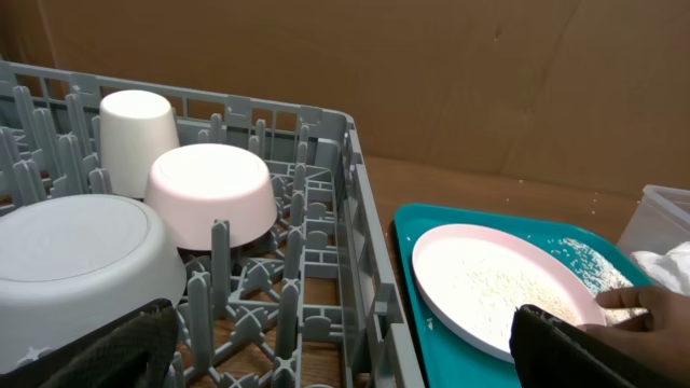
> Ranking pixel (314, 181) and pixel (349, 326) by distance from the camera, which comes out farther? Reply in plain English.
Out of pixel (314, 181) and pixel (349, 326), the one further from the camera is pixel (314, 181).
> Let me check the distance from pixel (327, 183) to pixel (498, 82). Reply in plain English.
The segment joining pixel (327, 183) and pixel (498, 82) has a length of 33.2 cm.
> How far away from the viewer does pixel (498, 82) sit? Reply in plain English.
Pixel (498, 82) lies at roughly 56.3 cm from the camera.
